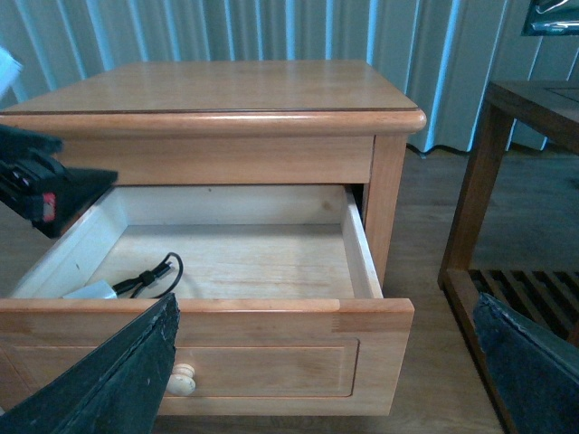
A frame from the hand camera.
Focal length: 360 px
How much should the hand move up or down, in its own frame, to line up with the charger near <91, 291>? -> 197 mm down
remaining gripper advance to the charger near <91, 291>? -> about 229 mm
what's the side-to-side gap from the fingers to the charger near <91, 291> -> 230 mm left
